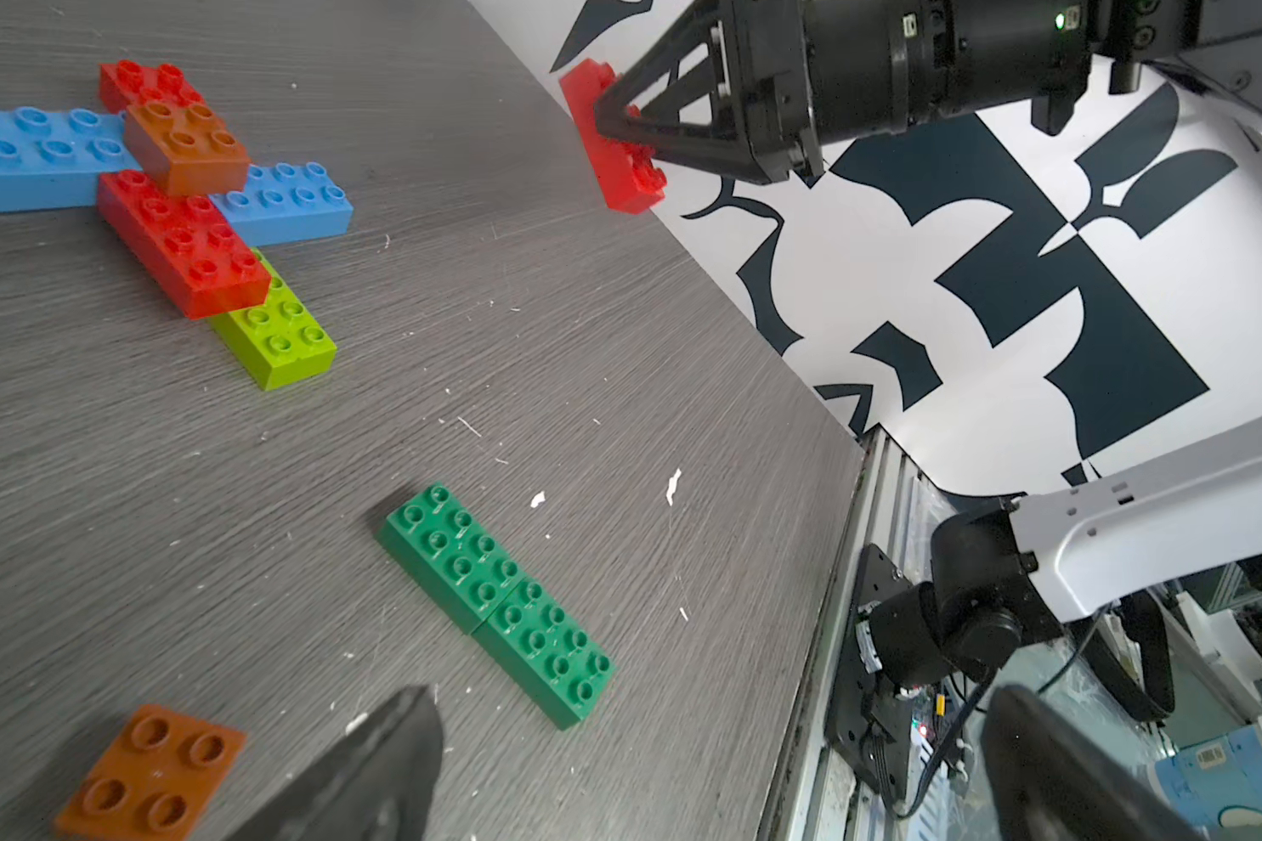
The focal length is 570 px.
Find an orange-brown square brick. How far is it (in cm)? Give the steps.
Position in the image: (149, 776)
Edges: (105, 753), (201, 817)
Size in pixels = √((201 − 105)² + (817 − 753)²) = 115 px
True size ≈ 3.3 cm
Depth = focal length × true size ÷ size in pixels = 570 × 3.3 ÷ 115 = 16.4 cm
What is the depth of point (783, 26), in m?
0.216
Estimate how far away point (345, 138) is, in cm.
40.9
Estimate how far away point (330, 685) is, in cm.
23.0
